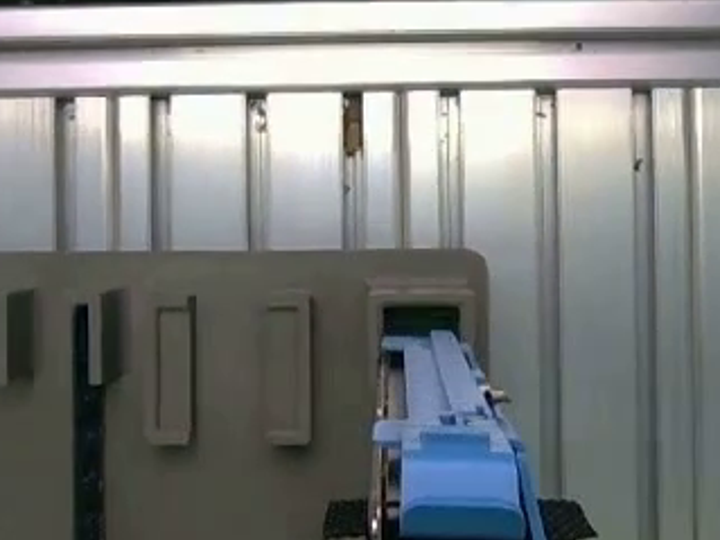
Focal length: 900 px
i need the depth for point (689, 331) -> 36.7 centimeters
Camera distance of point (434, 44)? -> 36.4 centimeters
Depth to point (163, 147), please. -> 37.3 centimeters
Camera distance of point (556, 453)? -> 37.1 centimeters
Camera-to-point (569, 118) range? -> 36.2 centimeters
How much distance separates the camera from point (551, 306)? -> 36.8 centimeters
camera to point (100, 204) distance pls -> 37.2 centimeters
